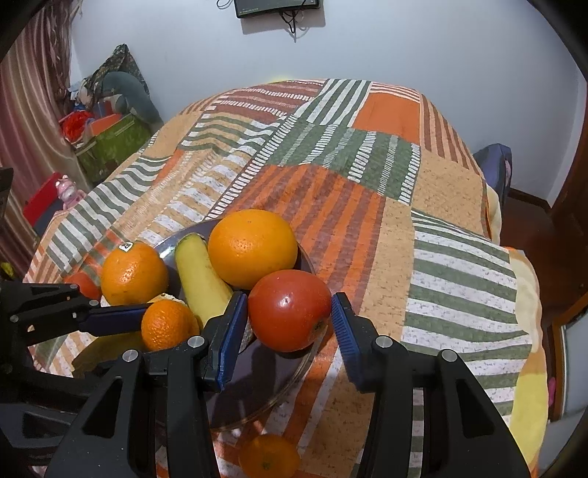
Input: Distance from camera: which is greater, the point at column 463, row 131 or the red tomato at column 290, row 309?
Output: The point at column 463, row 131
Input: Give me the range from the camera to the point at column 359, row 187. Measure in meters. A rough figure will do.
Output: Roughly 0.26 m
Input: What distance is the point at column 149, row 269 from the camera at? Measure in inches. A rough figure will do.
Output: Roughly 6 in
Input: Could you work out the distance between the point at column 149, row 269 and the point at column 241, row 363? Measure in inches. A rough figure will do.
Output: Roughly 4 in
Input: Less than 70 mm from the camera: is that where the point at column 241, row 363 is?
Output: No
